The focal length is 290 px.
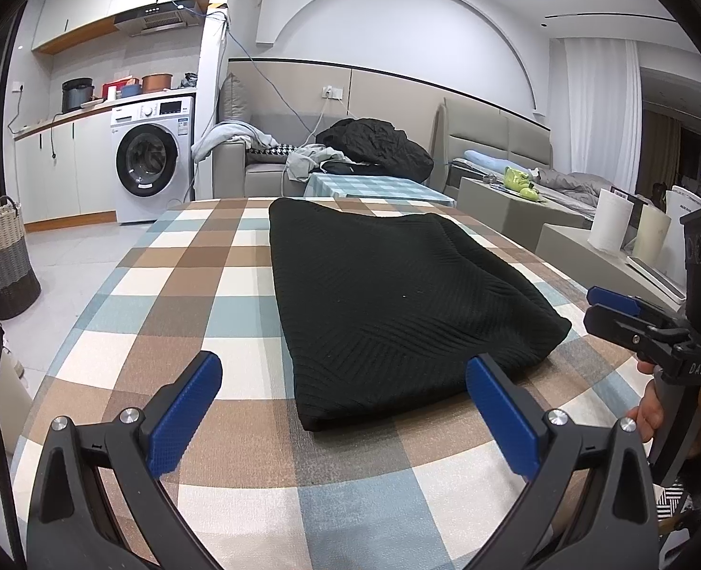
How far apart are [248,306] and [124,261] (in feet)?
0.67

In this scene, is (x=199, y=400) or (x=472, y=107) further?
(x=472, y=107)

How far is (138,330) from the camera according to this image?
0.634 ft

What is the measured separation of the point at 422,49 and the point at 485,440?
3196 millimetres

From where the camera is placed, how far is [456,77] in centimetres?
236.9

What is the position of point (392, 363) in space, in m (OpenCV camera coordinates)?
(0.028, 0.053, 0.188)

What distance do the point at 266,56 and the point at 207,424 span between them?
2653 mm

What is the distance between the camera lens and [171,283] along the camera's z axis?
0.860ft

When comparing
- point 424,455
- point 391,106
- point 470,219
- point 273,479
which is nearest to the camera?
point 273,479

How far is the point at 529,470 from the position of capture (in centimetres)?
5.4

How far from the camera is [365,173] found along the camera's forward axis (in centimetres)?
164.1

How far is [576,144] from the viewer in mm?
2851

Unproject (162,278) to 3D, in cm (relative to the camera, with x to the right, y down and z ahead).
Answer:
(-20.3, -0.5, 26.9)

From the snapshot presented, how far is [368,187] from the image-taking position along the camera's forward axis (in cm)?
129.9

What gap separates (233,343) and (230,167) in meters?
1.54

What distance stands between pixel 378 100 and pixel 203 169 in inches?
67.83

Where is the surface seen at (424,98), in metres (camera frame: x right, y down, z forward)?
(0.757, -1.830, 2.403)

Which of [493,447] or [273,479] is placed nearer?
[273,479]

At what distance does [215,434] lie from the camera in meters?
0.14

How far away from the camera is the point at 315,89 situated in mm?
2068

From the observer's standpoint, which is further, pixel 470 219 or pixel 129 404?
pixel 470 219

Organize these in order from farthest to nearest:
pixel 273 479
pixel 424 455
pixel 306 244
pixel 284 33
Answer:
1. pixel 284 33
2. pixel 306 244
3. pixel 424 455
4. pixel 273 479

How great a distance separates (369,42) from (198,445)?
2.97 metres
